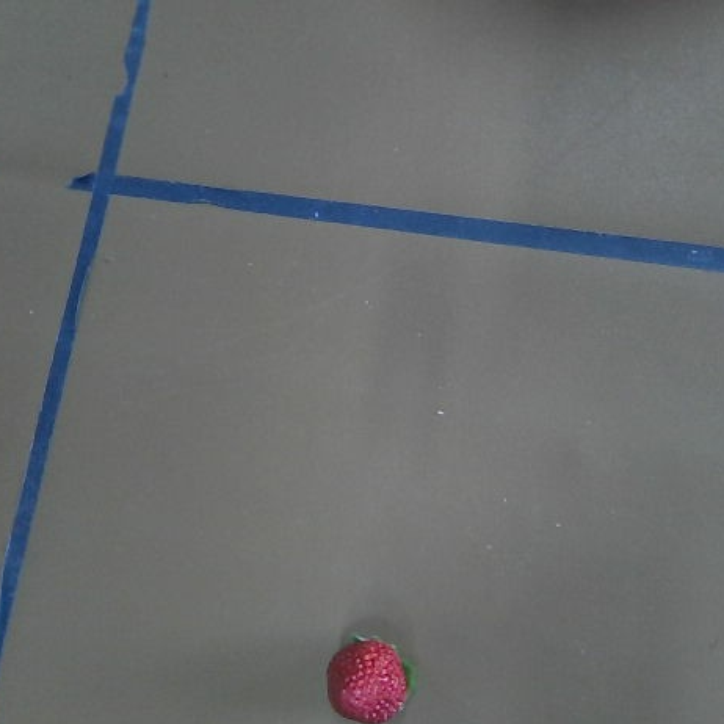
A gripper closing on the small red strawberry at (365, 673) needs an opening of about 3.1cm.
